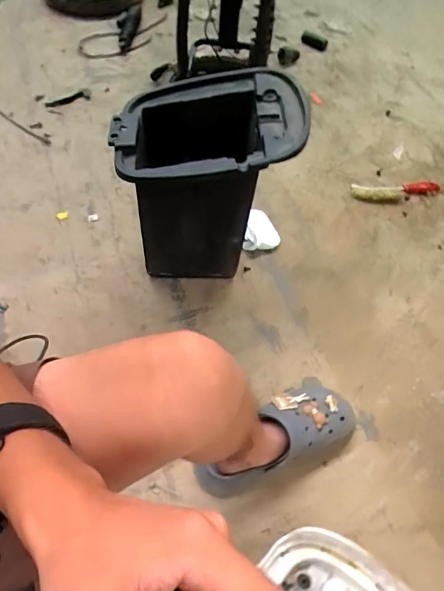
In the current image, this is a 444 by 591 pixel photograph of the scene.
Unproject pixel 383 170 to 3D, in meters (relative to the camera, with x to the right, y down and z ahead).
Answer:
(0.423, -0.325, 1.100)

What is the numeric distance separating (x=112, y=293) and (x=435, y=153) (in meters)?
0.943

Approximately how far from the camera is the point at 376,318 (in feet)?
2.789

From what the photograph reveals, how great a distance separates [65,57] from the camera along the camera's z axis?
3.660ft

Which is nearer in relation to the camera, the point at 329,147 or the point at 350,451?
the point at 350,451

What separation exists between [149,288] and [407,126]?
35.21 inches

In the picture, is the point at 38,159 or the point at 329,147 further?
the point at 329,147

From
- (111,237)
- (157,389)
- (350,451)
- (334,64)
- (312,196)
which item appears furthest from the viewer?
(334,64)

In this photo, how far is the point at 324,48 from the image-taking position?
4.587ft

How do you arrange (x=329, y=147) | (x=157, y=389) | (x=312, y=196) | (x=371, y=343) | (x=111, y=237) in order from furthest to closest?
(x=329, y=147) > (x=312, y=196) > (x=111, y=237) > (x=371, y=343) > (x=157, y=389)

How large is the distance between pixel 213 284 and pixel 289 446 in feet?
1.202

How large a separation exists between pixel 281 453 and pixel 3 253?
0.691 meters

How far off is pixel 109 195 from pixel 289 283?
17.80 inches

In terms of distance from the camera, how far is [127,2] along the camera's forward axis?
1.153 meters

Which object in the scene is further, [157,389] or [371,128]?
[371,128]

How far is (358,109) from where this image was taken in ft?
4.034

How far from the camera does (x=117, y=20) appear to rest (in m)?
1.192

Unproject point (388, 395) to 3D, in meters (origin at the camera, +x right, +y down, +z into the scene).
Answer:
(0.304, 0.182, 0.768)

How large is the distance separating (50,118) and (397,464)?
1076 millimetres

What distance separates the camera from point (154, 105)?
2.324ft

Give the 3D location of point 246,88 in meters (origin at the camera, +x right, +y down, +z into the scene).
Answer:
(0.040, -0.345, 0.700)

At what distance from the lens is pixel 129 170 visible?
0.611 meters

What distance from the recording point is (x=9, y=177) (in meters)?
0.973
